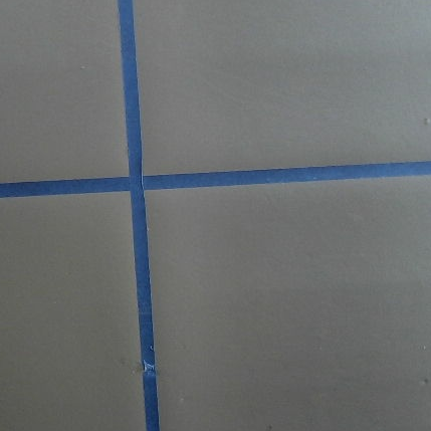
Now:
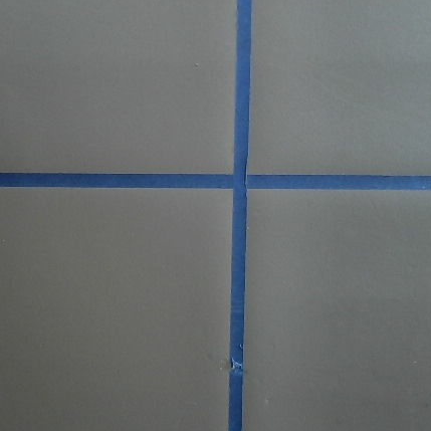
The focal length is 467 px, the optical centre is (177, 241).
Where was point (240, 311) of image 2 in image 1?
[148, 313]
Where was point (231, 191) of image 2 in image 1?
[128, 193]
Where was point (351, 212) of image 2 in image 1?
[247, 207]
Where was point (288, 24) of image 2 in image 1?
[171, 24]
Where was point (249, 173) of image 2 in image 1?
[145, 174]
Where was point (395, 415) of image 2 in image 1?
[306, 401]
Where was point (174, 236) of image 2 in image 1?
[74, 243]
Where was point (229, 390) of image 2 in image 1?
[143, 392]
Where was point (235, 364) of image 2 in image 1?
[147, 366]
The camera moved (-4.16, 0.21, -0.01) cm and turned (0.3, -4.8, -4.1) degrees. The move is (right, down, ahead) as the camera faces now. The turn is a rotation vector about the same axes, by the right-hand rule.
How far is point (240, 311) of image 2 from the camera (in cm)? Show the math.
In image 1: (148, 313)
Lens distortion: small
With the camera's turn undone = (148, 313) rotated by (-0.3, 4.8, 4.1) degrees = (182, 314)
Parallax in x = 182 - 240 = -58 px
Pixels from centre = 182 - 177 = 5 px
Depth = (focal length × move right - pixels from centre × move ahead) / parallax = (467 × (-4.16) - 5 × (-0.01)) / (-58) = (-1942.72 - (-0.05)) / (-58) = -1942.67 / (-58) = 33.5 cm
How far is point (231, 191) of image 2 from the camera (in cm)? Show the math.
In image 1: (128, 193)
Lens distortion: small
With the camera's turn undone = (128, 193) rotated by (-0.3, 4.8, 4.1) degrees = (171, 194)
Parallax in x = 171 - 231 = -60 px
Pixels from centre = 171 - 177 = -6 px
Depth = (focal length × move right - pixels from centre × move ahead) / parallax = (467 × (-4.16) - (-6) × (-0.01)) / (-60) = (-1942.72 - 0.06) / (-60) = -1942.78 / (-60) = 32.4 cm
